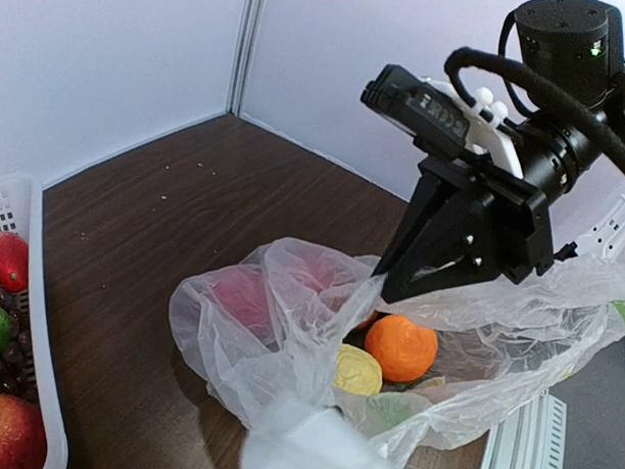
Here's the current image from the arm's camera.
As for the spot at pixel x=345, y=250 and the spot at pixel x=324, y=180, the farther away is the spot at pixel x=324, y=180.
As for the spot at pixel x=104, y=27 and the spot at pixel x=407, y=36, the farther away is the spot at pixel x=407, y=36.
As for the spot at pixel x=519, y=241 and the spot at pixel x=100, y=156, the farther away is the spot at pixel x=100, y=156.
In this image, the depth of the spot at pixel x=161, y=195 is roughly 488mm.
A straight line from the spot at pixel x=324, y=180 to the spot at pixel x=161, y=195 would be 290mm long.
